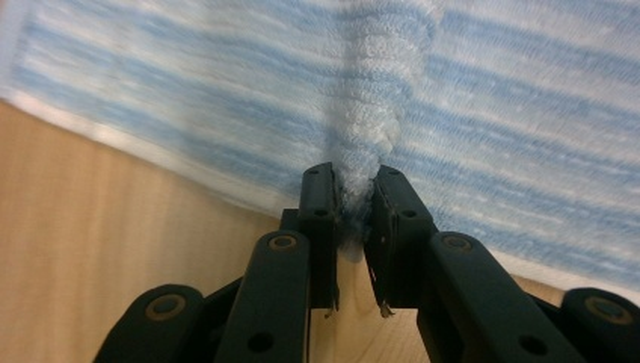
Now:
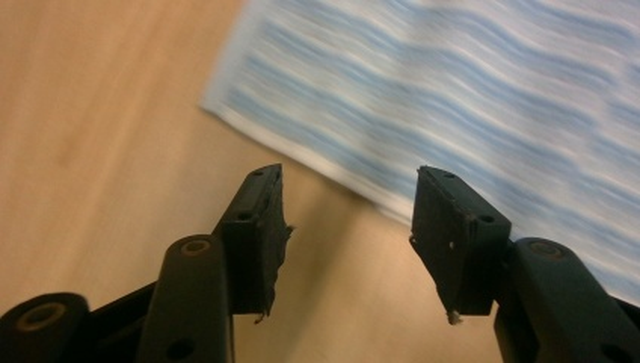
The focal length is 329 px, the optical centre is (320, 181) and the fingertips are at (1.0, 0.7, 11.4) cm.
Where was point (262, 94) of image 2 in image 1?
[52, 69]
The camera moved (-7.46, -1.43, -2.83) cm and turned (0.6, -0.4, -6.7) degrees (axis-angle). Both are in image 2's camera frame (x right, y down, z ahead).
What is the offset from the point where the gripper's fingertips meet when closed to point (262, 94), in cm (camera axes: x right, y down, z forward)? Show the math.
Match in image 1: (52, 69)
Lens distortion: small
With the camera's turn undone = (52, 69) rotated by (-0.6, 0.4, 6.7) degrees = (71, 43)
Disparity in x = 71 - 262 = -191 px
Pixels from centre = 71 - 320 = -249 px
Depth = (focal length × move right - pixels from centre × move ahead) / disparity = (329 × (-7.46) - (-249) × (-2.83)) / (-191) = (-2454.34 - 704.67) / (-191) = -3159.01 / (-191) = 16.5 cm
Right of the camera = (x - centre x) × depth / focal length = (262 - 320) × 16.5 / 329 = -2.9 cm
Down from the camera = (y - centre y) × depth / focal length = (94 - 181) × 16.5 / 329 = -4.4 cm
From the fingertips = (right, down, depth) - fingertips = (-2.9, -4.4, 16.5) - (1.0, 0.7, 11.4) = (-3.9, -5.1, 5.1) cm
Between the fingers? no
